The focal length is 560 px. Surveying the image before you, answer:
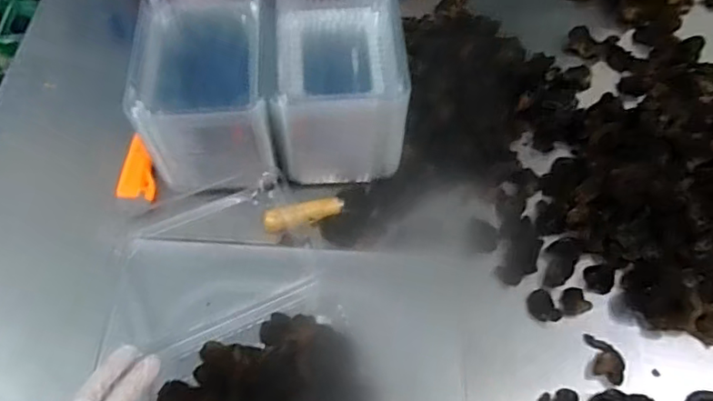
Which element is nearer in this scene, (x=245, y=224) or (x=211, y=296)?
(x=211, y=296)

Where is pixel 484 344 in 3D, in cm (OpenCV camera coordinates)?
(13.2, 14.8, 59.0)

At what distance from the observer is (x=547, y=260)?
25.43 inches

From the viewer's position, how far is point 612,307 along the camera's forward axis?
2.053 ft

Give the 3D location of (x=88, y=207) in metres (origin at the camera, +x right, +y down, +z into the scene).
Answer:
(-0.298, 0.008, 0.623)

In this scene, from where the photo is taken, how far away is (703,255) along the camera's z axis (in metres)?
0.65

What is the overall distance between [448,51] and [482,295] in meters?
0.33

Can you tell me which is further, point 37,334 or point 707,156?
point 707,156

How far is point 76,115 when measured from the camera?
26.48 inches

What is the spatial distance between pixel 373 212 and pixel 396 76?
0.17 metres

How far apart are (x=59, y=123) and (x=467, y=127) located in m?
0.49

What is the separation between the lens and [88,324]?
57.0 cm

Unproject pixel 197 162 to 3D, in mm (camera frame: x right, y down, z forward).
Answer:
(-171, -41, 603)

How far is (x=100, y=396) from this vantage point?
369mm

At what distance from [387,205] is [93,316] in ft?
1.11

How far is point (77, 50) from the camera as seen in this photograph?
0.72m

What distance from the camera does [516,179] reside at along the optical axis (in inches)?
26.95

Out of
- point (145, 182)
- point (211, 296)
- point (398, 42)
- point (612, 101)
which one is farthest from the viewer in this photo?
point (612, 101)

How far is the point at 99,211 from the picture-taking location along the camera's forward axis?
620mm

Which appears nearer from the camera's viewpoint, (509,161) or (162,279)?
(162,279)

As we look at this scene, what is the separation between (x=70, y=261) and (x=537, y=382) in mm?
499

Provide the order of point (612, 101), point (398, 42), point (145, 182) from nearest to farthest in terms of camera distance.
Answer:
point (398, 42), point (145, 182), point (612, 101)

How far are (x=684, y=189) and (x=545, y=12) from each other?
1.344 feet
